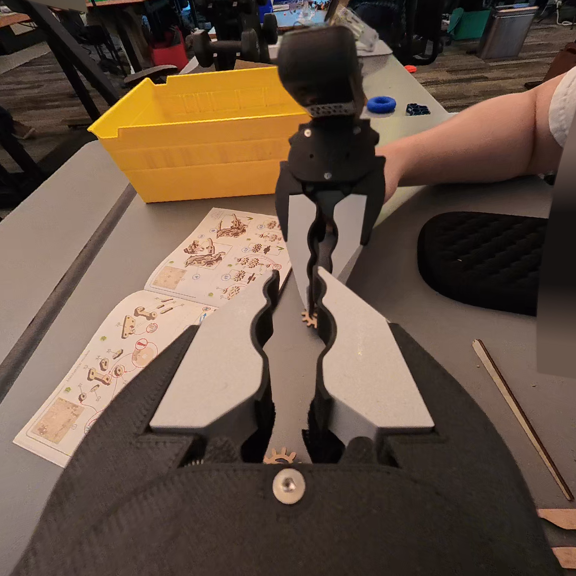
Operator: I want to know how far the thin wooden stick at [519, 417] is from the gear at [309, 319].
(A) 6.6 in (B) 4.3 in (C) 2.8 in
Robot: A
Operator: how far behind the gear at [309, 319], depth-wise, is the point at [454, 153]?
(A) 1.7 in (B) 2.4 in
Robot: B
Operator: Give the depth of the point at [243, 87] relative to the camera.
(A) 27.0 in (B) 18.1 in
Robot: B
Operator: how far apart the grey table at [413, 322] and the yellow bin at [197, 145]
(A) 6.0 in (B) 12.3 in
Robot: B
